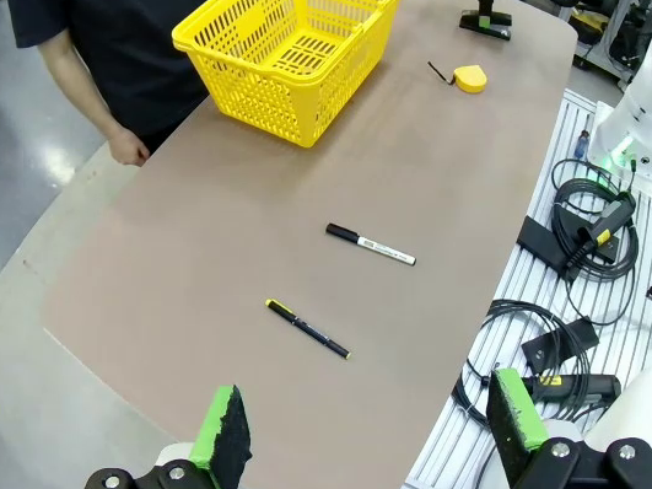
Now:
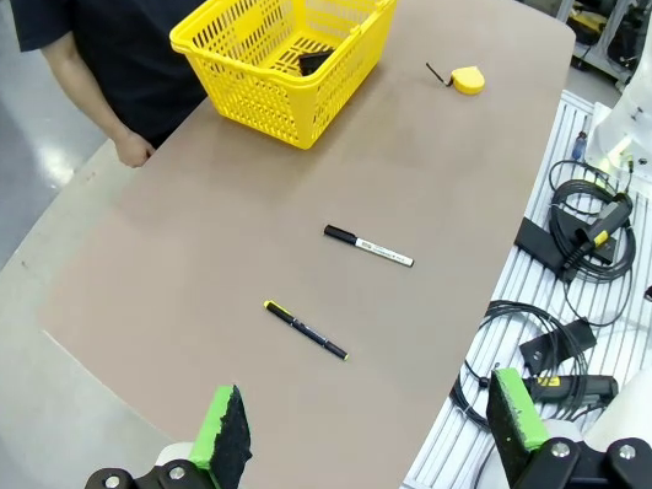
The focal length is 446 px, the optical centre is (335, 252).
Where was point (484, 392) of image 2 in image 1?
[485, 391]
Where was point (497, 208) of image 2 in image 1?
[500, 206]
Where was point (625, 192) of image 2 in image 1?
[628, 191]
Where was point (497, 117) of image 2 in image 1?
[500, 115]
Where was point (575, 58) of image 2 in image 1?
[577, 57]
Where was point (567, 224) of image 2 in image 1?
[570, 223]
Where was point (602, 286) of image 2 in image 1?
[604, 285]
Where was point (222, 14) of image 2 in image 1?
[224, 12]
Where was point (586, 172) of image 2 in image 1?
[588, 171]
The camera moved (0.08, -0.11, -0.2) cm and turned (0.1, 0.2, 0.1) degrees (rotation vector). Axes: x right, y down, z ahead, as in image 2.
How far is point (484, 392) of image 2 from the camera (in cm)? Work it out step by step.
Same point in image 1: (485, 391)
Lens distortion: too large to triangulate
Depth ≈ 68.4 cm
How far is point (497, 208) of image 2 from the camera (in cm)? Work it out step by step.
Same point in image 1: (500, 206)
Lens distortion: too large to triangulate
Depth ≈ 67.5 cm
